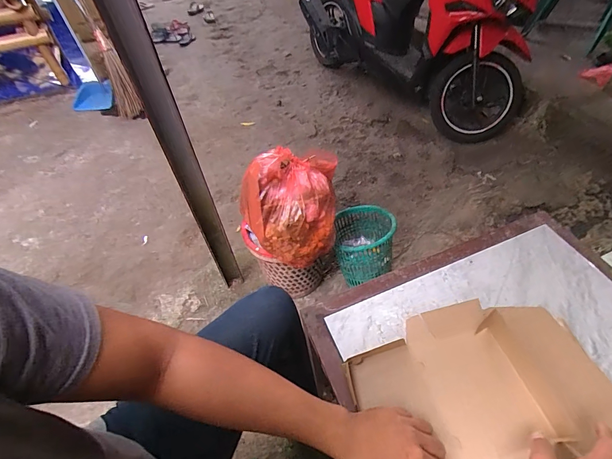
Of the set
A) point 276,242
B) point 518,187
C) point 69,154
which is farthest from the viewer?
point 69,154

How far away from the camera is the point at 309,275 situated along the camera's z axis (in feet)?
4.16

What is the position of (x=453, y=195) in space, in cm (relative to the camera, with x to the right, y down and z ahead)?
(74.2, -17.1, 167.5)

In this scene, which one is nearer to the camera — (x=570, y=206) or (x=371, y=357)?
(x=371, y=357)

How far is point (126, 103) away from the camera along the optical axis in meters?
2.19

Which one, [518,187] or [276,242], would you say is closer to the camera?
[276,242]

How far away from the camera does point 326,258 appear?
1449 mm

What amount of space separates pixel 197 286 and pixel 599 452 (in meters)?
1.33

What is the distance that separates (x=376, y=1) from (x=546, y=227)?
80.27 inches

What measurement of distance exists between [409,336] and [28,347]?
0.49 metres

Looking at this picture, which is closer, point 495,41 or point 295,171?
point 295,171

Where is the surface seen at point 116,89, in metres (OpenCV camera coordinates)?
(-1.281, -0.950, 2.259)

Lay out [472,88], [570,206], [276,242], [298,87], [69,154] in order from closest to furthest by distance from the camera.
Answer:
1. [276,242]
2. [570,206]
3. [472,88]
4. [69,154]
5. [298,87]

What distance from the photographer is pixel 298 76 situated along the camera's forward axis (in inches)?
101.18

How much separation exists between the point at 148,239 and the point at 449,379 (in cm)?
152.8

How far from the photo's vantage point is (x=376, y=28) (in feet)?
7.32

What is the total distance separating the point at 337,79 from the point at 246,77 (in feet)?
2.27

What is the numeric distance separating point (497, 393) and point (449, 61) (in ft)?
6.11

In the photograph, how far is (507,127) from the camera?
6.254ft

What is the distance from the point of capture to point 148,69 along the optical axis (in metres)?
0.79

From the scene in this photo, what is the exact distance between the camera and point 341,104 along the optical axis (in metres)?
2.31

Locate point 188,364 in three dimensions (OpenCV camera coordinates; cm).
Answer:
(-13.5, 15.6, 38.4)

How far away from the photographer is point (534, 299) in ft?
1.92
